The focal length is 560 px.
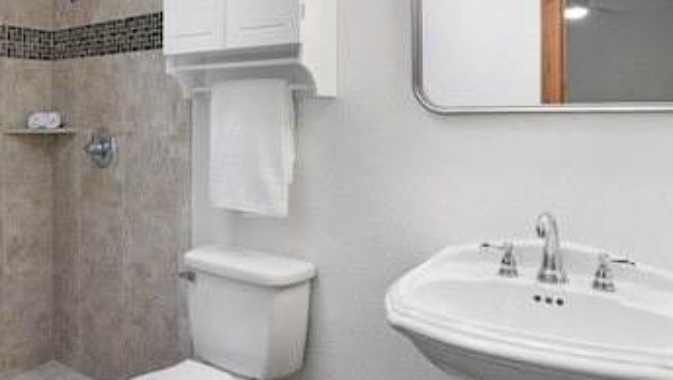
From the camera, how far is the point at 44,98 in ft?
8.27

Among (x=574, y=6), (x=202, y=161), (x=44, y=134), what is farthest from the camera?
(x=44, y=134)

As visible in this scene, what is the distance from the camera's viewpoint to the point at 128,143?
7.42 ft

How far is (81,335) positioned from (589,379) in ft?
7.35

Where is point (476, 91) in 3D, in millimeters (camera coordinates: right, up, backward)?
(376, 274, -1534)

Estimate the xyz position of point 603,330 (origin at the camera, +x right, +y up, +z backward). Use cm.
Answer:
(58, -30, -133)

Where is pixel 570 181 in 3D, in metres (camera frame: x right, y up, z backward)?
(0.58, 0.03, -1.46)

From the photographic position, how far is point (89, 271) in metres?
2.47

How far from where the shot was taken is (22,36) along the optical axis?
2397mm

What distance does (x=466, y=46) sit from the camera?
5.05 ft

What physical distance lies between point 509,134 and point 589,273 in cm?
39

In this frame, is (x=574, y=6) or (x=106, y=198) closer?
(x=574, y=6)

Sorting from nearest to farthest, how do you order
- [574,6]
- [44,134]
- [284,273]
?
[574,6] → [284,273] → [44,134]

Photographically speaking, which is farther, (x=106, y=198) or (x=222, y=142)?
(x=106, y=198)

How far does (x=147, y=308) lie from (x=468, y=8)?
1688 millimetres

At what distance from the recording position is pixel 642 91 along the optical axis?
1347mm

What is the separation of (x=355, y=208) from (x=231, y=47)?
63 cm

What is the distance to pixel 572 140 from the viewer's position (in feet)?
4.72

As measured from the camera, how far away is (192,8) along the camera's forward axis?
176 centimetres

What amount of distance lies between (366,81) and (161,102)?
91cm

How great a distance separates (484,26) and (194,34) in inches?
35.7

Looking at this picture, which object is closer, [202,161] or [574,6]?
[574,6]

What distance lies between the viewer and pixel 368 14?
65.5 inches
